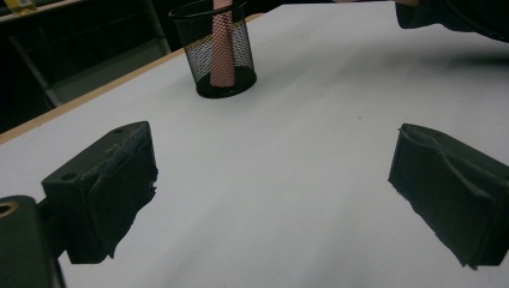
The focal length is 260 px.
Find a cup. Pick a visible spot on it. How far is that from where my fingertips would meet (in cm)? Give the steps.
Where the fingertips would meet: at (277, 148), depth ≈ 11.2 cm
Cup: at (209, 21), depth ≈ 27.3 cm
Forward = object depth − fingertip depth = 27.3 − 11.2 = 16.1 cm
Right of the fingertips ≈ -5.7 cm
Down from the fingertips ≈ -13.1 cm
Straight-line distance = √(forward² + right² + down²) = √(16.1² + (-5.7)² + (-13.1)²) = 21.5 cm
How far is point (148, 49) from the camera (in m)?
1.814
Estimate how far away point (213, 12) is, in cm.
26.3
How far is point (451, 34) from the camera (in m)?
0.366
